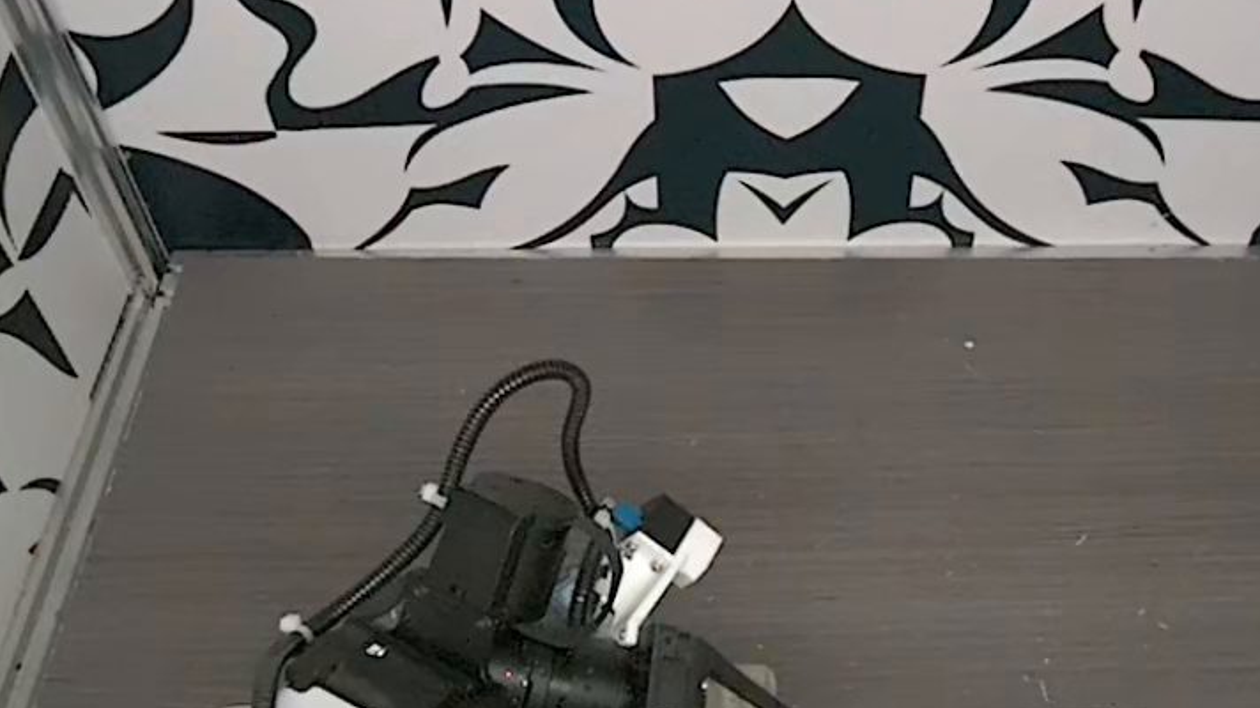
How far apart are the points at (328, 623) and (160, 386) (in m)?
0.643
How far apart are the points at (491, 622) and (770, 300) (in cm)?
64.8
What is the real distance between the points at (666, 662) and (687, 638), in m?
0.019
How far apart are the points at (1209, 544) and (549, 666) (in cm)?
59.2
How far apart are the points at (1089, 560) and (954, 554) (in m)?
0.104
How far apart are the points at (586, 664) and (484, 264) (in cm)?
63.9
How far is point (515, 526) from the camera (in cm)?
63.9
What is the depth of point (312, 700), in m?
0.580
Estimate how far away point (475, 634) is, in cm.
64.2
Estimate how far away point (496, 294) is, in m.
1.228
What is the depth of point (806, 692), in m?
0.959
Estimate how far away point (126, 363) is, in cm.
121.9
